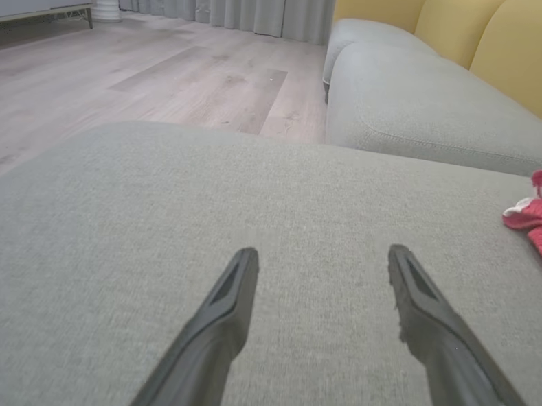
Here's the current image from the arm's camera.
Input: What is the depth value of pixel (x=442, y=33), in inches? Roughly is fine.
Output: 74 inches.
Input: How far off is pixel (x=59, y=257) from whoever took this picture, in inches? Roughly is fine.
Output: 10 inches.
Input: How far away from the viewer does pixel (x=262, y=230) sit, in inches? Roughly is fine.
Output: 11 inches.
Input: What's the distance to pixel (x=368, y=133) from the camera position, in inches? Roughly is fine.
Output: 26 inches.
